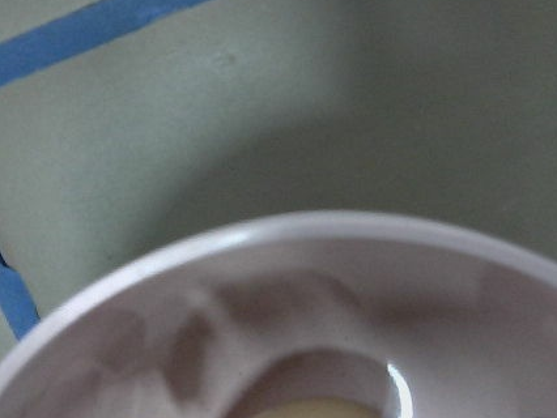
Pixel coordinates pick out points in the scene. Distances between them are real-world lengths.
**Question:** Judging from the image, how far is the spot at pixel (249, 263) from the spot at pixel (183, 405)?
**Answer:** 5 cm.

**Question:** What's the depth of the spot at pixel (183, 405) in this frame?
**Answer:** 16 cm.

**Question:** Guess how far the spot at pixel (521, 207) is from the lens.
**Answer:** 16 cm.

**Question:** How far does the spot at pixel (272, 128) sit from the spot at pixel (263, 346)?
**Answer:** 6 cm.

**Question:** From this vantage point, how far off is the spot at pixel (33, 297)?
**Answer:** 17 cm.

